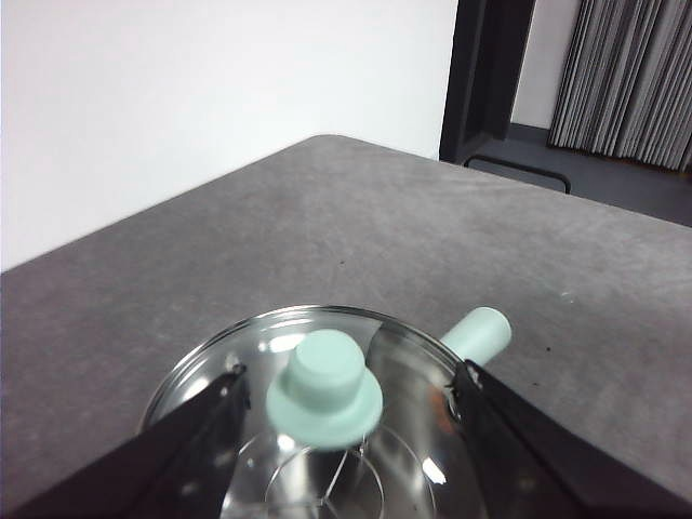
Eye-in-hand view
Operator: Roughly how much farther back than the spot at (366,318) is the spot at (615,354)?
(a) 0.306 metres
(b) 0.193 metres
(c) 0.772 metres
(d) 0.486 metres
Robot: b
Operator: Roughly how much farther back than the spot at (157,502) is the spot at (171,147)?
(a) 0.098 metres
(b) 0.180 metres
(c) 0.329 metres
(d) 0.603 metres
Robot: d
Operator: Roughly how much farther back than the spot at (306,399) is the spot at (473,255)?
(a) 0.192 metres
(b) 0.920 metres
(c) 0.420 metres
Robot: c
Operator: Measure the spot at (171,147) to the spot at (615,354), straight line.
(a) 0.419 metres
(b) 0.597 metres
Robot: b
Operator: How far is it from the spot at (366,318) over to the spot at (473,255)?
(a) 0.224 metres
(b) 0.947 metres
(c) 0.585 metres
(d) 0.362 metres
Robot: d
Operator: What's the distance to the spot at (223,147) from the camera position?
(a) 1.496 metres
(b) 0.763 metres
Robot: b
Operator: Estimate the distance that separates the spot at (223,147) and the spot at (157,502).
(a) 7.643 metres
(b) 0.739 metres
(c) 1.610 metres
(d) 3.508 metres
Robot: b
